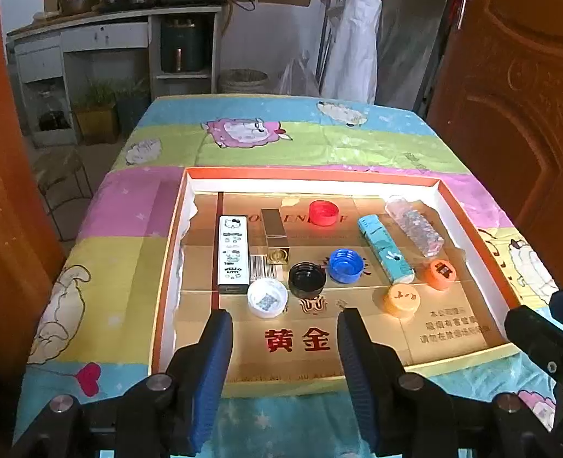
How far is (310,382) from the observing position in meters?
0.186

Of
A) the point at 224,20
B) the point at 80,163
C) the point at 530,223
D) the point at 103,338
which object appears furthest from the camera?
the point at 224,20

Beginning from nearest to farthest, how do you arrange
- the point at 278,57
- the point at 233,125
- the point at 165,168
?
the point at 165,168
the point at 233,125
the point at 278,57

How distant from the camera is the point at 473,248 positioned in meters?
0.309

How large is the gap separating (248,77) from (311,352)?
187.8 centimetres

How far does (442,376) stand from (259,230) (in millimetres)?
209

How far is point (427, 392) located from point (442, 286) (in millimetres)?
235

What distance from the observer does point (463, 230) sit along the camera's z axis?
329mm

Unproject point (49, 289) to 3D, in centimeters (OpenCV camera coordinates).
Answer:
(-20.3, 5.2, 23.9)

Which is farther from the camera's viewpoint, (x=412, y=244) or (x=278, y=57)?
(x=278, y=57)

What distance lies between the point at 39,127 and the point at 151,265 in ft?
6.572

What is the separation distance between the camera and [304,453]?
17.7 centimetres

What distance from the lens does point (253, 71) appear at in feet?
6.197

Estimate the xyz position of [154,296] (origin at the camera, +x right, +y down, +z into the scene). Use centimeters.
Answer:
(-10.2, 5.4, 25.4)

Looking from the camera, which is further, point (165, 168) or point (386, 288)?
point (165, 168)

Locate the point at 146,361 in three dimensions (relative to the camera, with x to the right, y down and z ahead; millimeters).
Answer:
(-96, 94, 211)

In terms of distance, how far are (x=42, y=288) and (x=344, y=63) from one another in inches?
57.15

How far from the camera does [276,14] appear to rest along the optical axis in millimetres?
1727

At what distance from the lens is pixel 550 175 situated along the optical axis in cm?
54.3

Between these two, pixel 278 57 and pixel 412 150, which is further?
pixel 278 57

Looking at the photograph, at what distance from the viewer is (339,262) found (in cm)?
28.4

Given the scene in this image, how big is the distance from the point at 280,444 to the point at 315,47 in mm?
2135

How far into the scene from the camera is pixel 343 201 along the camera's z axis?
1.217ft
